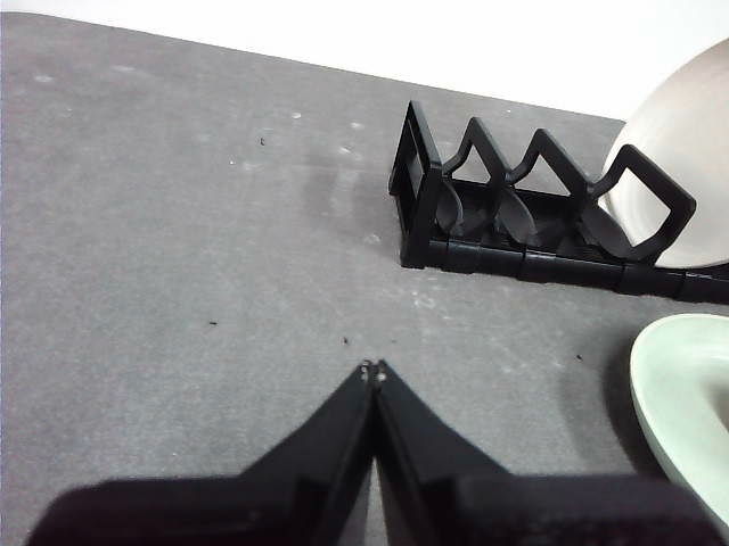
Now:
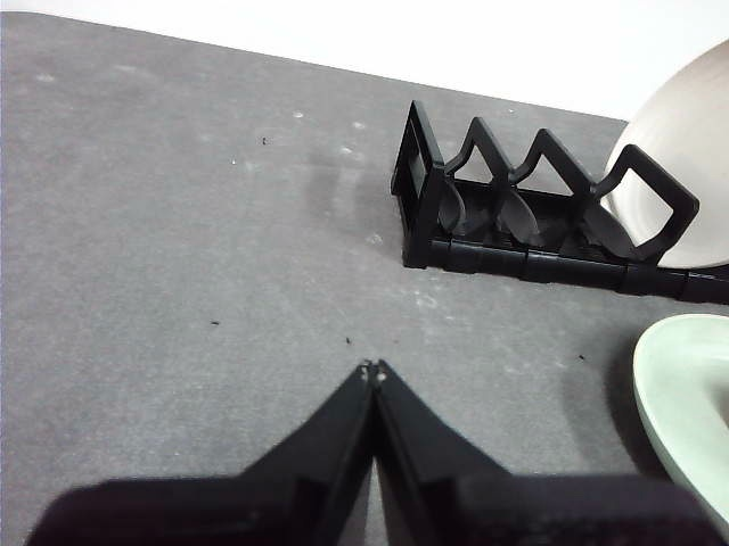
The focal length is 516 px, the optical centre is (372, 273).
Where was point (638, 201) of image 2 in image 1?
[635, 201]
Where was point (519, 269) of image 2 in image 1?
[517, 269]
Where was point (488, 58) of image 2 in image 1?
[486, 58]
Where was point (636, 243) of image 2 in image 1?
[633, 243]
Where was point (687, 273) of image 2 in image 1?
[684, 273]
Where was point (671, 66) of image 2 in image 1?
[669, 66]
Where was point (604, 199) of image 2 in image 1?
[601, 199]
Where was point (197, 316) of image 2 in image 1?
[195, 317]
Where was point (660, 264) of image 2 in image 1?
[657, 264]
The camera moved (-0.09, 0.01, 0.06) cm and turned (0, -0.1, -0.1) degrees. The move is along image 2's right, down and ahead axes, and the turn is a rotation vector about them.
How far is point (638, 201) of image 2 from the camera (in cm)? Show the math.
Same point in image 1: (635, 201)
Lens distortion: small
Corrected for the turn = (635, 201) rotated by (0, 0.1, 0.1) degrees = (636, 201)
Parallax in x = 636 - 638 = -2 px, too small to triangulate
Depth by eye: about 44.9 cm
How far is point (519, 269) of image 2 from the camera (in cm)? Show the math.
Same point in image 1: (517, 269)
Lens distortion: small
Corrected for the turn = (517, 269) rotated by (0, 0.1, 0.1) degrees = (518, 269)
Parallax in x = 518 - 519 = -1 px, too small to triangulate
Depth by eye: about 37.3 cm
